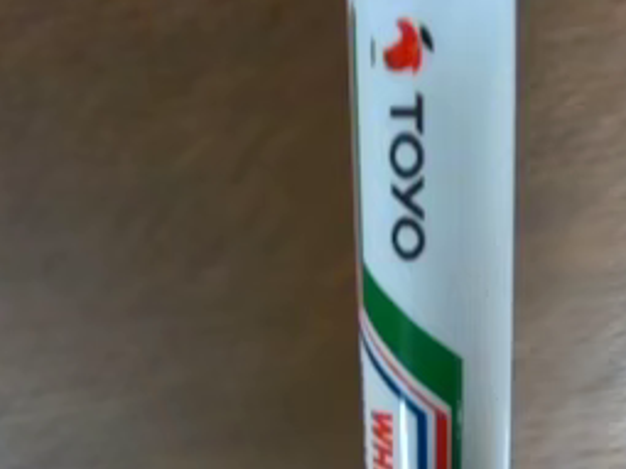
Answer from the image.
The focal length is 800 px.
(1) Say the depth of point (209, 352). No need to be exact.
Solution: 92 mm
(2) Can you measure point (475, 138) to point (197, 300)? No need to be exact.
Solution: 38 mm
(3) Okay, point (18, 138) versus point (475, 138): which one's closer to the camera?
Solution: point (475, 138)
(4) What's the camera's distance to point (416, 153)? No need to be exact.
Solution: 69 mm
